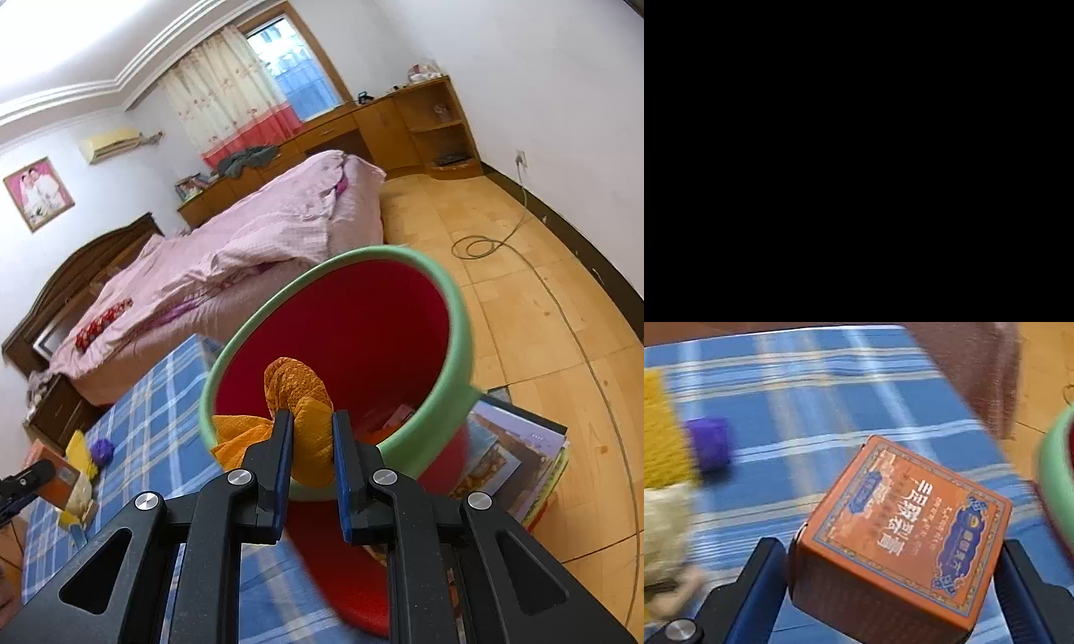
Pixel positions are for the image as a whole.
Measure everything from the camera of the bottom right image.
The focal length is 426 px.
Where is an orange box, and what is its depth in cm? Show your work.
Pixel: (900, 554)
Edges: (813, 510), (985, 597)
Span in the image = √((985 − 813)² + (597 − 510)²) = 193 px
Real span ≈ 4.7 cm
Depth = focal length × real span ÷ span in the image = 426 × 4.7 ÷ 193 = 10.4 cm
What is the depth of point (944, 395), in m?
0.349
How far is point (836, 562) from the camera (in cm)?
9.4
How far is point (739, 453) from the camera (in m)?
0.260
